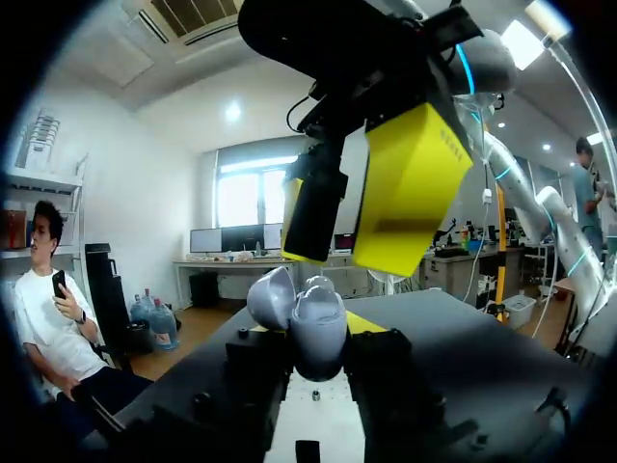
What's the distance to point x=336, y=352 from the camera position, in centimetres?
7.3 cm

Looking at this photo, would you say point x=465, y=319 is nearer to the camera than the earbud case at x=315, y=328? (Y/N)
N

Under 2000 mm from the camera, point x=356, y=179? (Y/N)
N

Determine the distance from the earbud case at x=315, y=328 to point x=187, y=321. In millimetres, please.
2653 mm

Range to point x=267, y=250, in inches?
102.1 in

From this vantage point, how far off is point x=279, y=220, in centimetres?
298.3 cm

